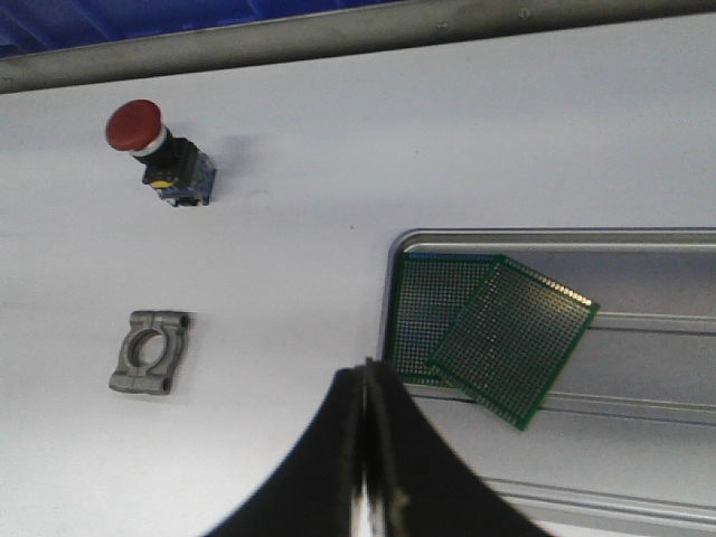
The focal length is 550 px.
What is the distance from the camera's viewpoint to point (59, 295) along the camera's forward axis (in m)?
0.401

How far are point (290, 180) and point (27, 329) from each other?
214 mm

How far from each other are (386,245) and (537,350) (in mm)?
110

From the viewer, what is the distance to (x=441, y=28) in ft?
1.328

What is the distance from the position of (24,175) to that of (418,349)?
37.6cm

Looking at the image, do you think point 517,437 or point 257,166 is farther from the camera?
point 257,166

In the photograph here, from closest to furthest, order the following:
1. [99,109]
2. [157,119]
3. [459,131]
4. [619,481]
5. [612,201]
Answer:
1. [619,481]
2. [612,201]
3. [157,119]
4. [459,131]
5. [99,109]

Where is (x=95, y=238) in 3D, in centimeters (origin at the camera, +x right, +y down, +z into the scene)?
(-19.5, -1.3, 41.7)

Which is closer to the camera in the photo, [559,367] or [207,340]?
[559,367]

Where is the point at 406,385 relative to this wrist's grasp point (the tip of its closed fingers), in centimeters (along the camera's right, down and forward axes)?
(2.6, 3.9, 18.7)

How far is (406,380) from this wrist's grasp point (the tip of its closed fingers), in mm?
192

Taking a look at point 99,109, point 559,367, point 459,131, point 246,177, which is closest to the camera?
point 559,367

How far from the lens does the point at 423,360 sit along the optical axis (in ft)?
1.005

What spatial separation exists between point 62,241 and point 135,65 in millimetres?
166

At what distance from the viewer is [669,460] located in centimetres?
25.5

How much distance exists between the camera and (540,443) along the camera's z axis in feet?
0.892

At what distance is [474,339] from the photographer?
303mm

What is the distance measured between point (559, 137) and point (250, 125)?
0.738ft

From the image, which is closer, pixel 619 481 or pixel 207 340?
pixel 619 481

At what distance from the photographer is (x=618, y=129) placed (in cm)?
34.0

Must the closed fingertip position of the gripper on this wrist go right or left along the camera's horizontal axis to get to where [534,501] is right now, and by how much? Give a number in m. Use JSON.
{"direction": "right", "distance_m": 0.081}

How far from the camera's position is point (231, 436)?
0.319 metres

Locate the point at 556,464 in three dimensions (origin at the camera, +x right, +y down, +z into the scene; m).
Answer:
(0.097, 0.100, 0.266)

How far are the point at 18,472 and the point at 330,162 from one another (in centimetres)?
28.1

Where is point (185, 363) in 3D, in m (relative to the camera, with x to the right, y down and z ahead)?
(-0.107, 0.068, 0.348)

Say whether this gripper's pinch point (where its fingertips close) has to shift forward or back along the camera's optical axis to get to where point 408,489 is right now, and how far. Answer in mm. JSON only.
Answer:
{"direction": "back", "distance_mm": 46}

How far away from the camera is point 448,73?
0.396m
